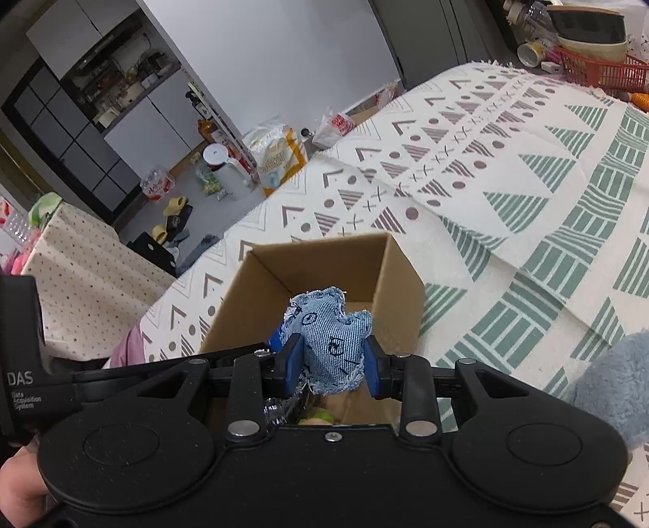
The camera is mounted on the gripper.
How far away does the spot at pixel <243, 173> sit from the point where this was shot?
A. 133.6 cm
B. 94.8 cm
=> A
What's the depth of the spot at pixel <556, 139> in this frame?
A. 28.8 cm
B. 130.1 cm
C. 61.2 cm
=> A
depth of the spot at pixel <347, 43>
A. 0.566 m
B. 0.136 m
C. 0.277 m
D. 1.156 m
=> D
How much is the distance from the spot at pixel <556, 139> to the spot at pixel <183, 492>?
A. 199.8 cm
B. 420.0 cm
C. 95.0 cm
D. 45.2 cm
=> D
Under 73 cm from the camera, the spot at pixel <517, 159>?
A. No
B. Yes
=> B
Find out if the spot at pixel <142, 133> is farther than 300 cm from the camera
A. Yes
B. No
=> B
